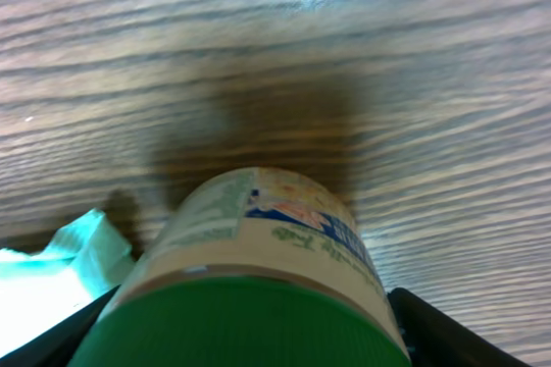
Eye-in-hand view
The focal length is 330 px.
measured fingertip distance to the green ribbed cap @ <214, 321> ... 4.5 centimetres
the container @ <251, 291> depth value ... 5.7 centimetres
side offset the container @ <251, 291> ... 0.2 centimetres to the left
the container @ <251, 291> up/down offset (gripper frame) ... 3.1 centimetres up
